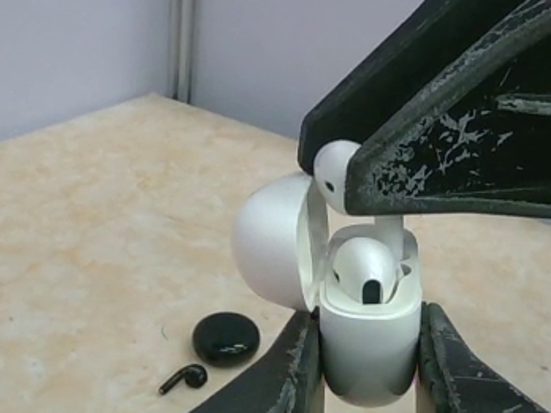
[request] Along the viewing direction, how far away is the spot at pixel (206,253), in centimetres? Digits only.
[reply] 57.9
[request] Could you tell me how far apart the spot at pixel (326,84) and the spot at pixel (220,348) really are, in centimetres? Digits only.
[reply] 51.5
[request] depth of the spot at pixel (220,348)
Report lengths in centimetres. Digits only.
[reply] 44.3
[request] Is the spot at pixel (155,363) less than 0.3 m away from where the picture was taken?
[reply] nope
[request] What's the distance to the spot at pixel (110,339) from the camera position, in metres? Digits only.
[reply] 0.467
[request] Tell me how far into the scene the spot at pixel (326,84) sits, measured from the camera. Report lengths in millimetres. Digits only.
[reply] 868
